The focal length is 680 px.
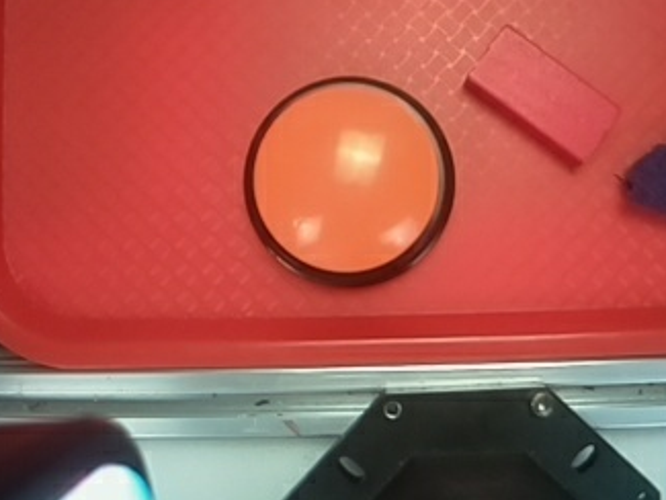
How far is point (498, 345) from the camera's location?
0.27 metres

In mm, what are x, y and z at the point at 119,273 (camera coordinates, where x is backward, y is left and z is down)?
(-301, 92, 10)

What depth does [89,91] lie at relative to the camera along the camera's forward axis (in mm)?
302

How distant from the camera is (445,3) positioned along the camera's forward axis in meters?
0.29

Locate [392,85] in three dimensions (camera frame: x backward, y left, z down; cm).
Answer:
(-28.8, -2.5, -7.1)

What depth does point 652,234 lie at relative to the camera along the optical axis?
0.909 feet

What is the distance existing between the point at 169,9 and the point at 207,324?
0.14 metres

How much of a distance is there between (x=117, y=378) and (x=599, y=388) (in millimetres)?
204

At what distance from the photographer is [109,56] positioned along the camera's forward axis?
301 millimetres

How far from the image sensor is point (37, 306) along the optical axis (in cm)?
30.4

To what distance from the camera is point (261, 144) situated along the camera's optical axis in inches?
10.35

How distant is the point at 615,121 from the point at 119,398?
244mm

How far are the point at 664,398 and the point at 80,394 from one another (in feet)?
0.82

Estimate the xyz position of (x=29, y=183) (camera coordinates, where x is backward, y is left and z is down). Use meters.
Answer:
(-0.305, 0.132, -0.029)

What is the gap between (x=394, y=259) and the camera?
260 mm

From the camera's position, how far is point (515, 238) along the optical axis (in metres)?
0.28

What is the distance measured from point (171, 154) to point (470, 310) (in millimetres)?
145

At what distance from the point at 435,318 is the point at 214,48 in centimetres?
15.1
